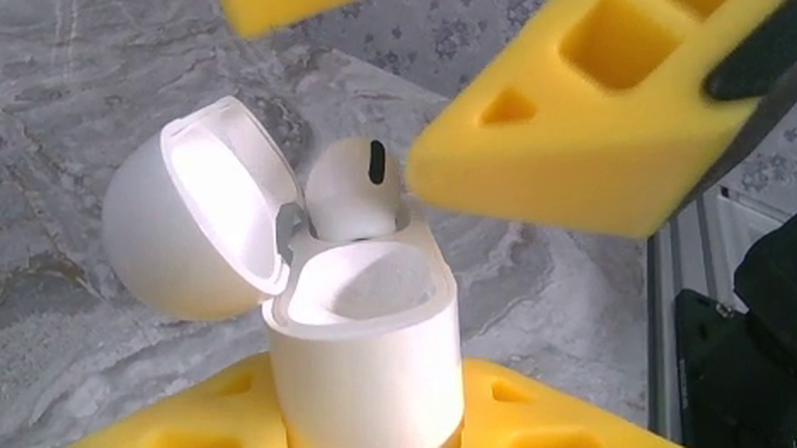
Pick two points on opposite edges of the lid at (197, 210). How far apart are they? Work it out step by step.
Actual size ≈ 2.0 cm
Endpoints: (159, 134), (247, 309)
Apparent size = √((247 - 159)² + (309 - 134)²) = 196 px
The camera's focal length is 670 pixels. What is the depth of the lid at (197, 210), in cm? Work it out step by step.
Distance = focal length × actual size / apparent size = 670 × 2.0 / 196 = 6.8 cm
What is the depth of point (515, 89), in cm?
8.0
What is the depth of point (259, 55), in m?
0.644
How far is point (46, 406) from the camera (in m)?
0.316
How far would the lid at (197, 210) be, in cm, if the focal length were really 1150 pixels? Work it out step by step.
Distance = focal length × actual size / apparent size = 1150 × 2.0 / 196 = 11.7 cm
